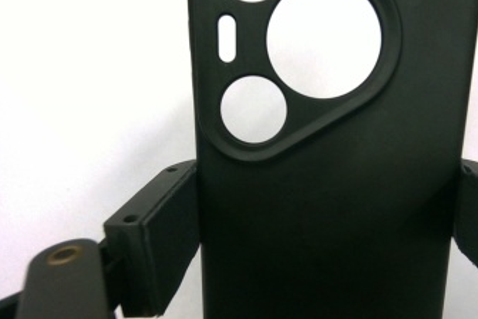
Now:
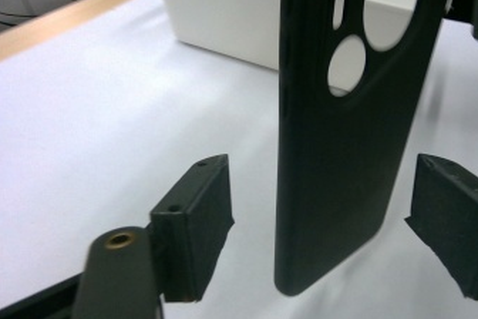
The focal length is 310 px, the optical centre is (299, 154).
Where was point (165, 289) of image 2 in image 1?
on the gripper
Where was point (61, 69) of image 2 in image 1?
out of view
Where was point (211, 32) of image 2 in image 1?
out of view
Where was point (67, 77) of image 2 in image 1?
out of view
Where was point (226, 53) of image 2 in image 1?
out of view
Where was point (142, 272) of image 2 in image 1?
on the gripper
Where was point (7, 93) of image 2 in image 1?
out of view
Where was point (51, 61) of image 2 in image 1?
out of view
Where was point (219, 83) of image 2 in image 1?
out of view
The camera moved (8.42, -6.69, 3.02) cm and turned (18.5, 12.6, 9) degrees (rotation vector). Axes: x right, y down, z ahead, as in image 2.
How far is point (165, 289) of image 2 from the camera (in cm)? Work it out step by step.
In image 1: it moves with the camera, so can't triangulate
Estimated depth ≈ 7.0 cm
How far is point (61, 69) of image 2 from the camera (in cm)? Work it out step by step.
In image 1: out of view, so can't triangulate
Estimated depth ≈ 31.4 cm
